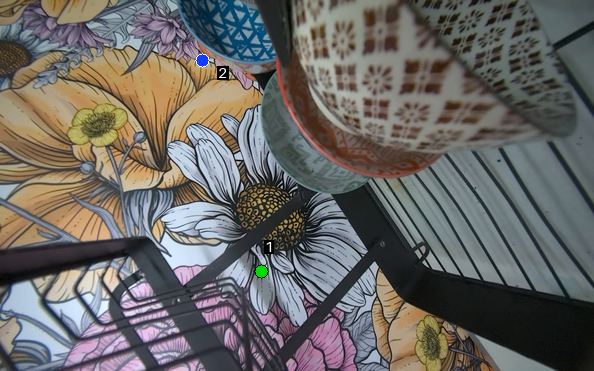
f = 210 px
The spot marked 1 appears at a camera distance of 0.27 metres.
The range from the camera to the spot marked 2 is 0.34 metres.
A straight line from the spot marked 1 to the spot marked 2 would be 0.32 metres long.
